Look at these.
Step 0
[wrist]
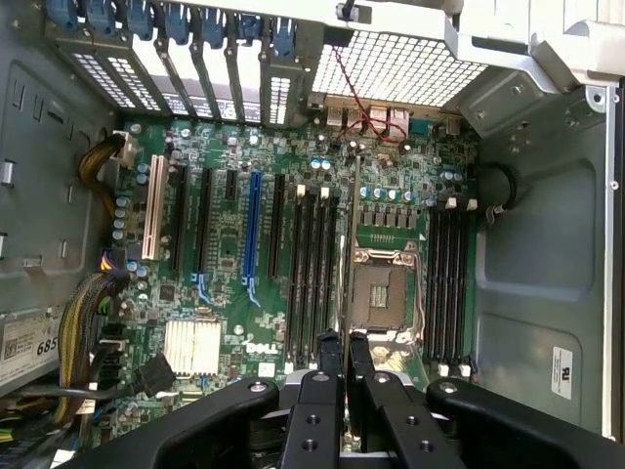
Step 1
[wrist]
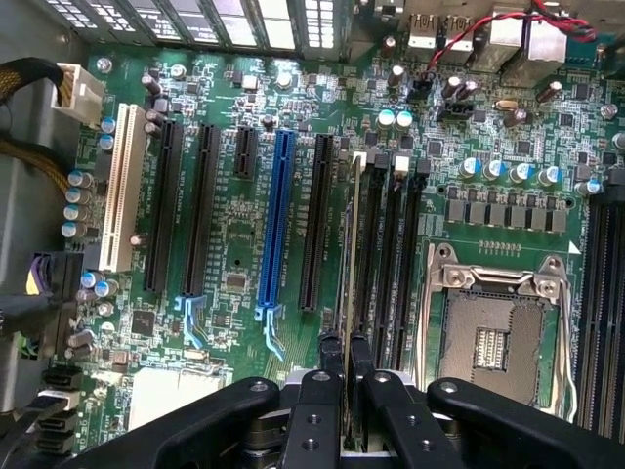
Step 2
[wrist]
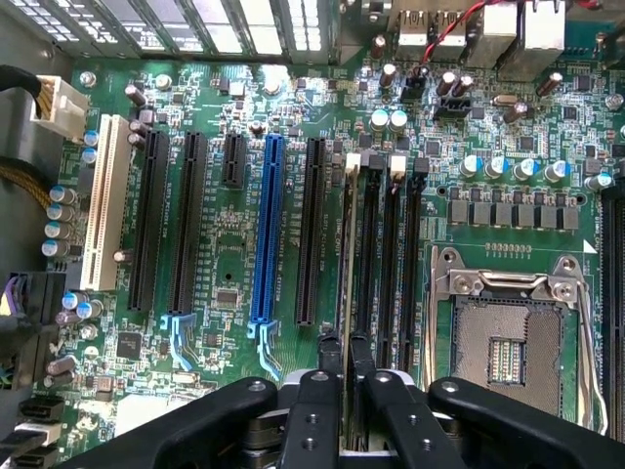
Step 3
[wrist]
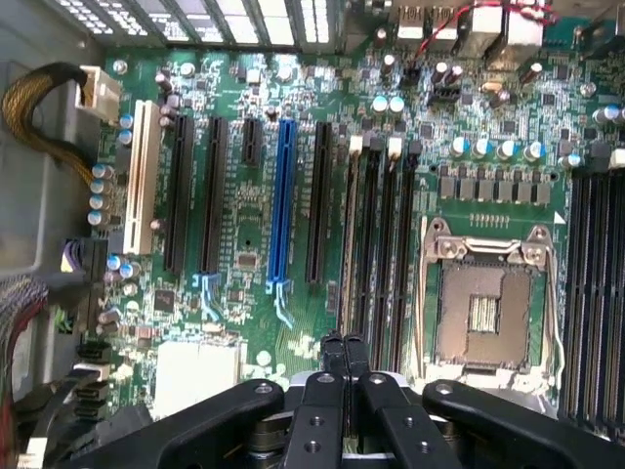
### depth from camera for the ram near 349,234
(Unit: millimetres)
About 217 millimetres.

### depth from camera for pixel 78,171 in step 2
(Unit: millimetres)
About 200 millimetres.

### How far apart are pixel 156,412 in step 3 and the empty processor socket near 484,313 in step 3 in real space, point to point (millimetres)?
About 194 millimetres.

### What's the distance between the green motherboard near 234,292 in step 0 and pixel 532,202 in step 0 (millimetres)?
About 249 millimetres.

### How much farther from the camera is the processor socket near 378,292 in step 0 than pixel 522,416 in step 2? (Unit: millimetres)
255 millimetres.

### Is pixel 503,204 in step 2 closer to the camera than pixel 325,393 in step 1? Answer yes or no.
No.

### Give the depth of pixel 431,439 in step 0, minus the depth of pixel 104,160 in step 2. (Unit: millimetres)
-107 millimetres.

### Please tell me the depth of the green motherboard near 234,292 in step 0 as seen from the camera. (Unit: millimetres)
About 330 millimetres.

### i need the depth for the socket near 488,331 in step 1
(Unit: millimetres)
About 196 millimetres.

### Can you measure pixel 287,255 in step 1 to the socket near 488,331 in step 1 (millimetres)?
About 111 millimetres.

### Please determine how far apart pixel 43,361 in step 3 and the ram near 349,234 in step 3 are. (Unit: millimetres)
About 186 millimetres.

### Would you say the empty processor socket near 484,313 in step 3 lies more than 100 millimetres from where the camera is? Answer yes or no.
Yes.

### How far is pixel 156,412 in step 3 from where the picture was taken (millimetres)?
About 218 millimetres.

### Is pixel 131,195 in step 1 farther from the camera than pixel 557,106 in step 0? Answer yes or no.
No.

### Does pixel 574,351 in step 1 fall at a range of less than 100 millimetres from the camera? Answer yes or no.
No.

